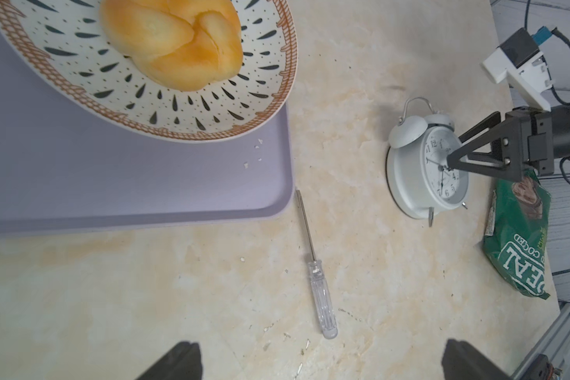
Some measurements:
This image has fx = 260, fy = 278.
Give me the in-plane correction for aiming the gripper at the lilac plastic tray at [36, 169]. Tell me briefly.
Answer: About 17.7 centimetres to the left and 2.8 centimetres up.
Where does the alarm sit laterally compared with the fingertips? Tell me briefly.
Answer: About 14.2 centimetres to the right, I think.
6.1 centimetres forward along the gripper axis — would that still leave it short of the lilac plastic tray? Write 1 for yes and 0 for no.
Answer: 1
Along the approach direction, how far is the screwdriver past the fingertips? Tell me briefly.
Answer: Roughly 12.9 centimetres ahead of the tips.
how far left-right is the screwdriver relative to the hand
Tell me briefly.
Answer: It comes to 1.0 centimetres to the right.
Range to the alarm? Tell me briefly.
Answer: 32.1 centimetres from the camera.
